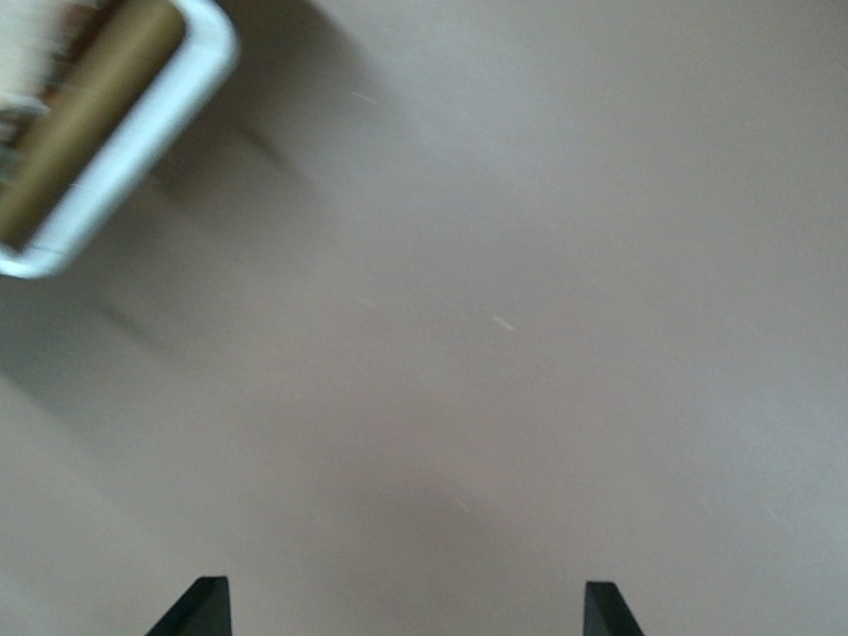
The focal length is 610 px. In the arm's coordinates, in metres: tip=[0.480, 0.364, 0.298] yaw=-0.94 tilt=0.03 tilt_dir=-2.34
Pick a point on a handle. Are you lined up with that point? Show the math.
Handle: pixel (106, 172)
Spot straight below the gripper: (433, 397)
Offset right in the image: about -0.156 m
Offset up in the image: about 0.141 m
Image right, in the arm's axes = (cos(yaw), sin(yaw)) = (cos(-0.94), sin(-0.94)) = (0.590, -0.808)
Image up, in the arm's axes = (-sin(yaw), cos(yaw)) = (0.808, 0.590)
Move = offset right * image right + offset up * image up = -0.156 * (0.590, -0.808) + 0.141 * (0.808, 0.590) = (0.022, 0.209) m
Target = tip + move = (0.480, 0.364) + (0.022, 0.209) = (0.502, 0.573) m
Distance to move = sqrt(0.022^2 + 0.209^2) = 0.210 m
Lined up (within 0.02 m)? 0.210 >= 0.02, so no
